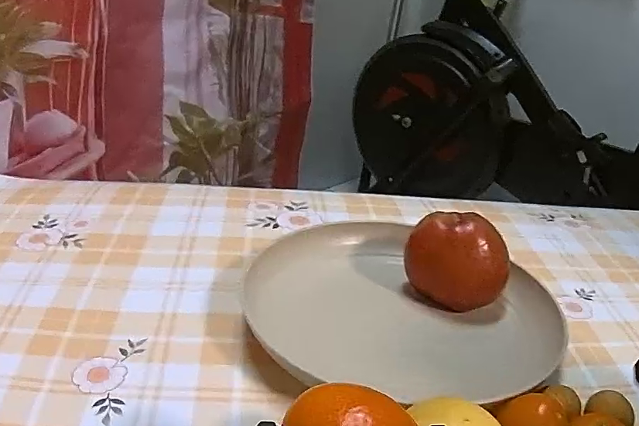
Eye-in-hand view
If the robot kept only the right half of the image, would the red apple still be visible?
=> yes
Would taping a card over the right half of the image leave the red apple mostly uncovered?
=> no
